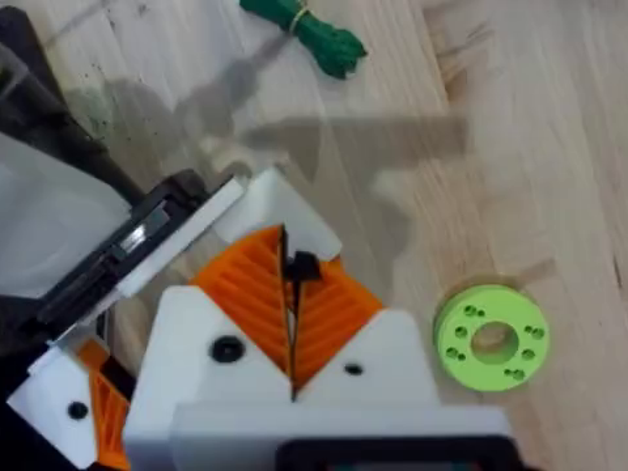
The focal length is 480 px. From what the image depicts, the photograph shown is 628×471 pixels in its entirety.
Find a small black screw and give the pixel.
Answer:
(298, 270)

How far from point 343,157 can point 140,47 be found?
18.0 cm

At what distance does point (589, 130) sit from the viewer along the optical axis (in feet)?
1.241

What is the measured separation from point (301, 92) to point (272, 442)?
0.313 meters

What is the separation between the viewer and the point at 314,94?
0.371 metres

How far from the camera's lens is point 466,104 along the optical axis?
37.3 cm

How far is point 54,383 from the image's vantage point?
0.746 feet

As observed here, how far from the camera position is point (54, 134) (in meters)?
0.209

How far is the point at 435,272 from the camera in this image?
1.319 feet

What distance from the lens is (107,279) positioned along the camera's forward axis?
0.204 meters

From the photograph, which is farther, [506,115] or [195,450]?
[506,115]

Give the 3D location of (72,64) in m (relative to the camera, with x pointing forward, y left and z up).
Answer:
(0.366, 0.191, 0.136)

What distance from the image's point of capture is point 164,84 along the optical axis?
36.9 centimetres

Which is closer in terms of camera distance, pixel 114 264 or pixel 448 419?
pixel 448 419

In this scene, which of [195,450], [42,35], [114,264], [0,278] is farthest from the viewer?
[42,35]

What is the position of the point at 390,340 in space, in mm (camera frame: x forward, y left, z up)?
(134, -21, -29)

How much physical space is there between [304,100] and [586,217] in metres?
0.242

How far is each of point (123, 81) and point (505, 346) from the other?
1.238ft
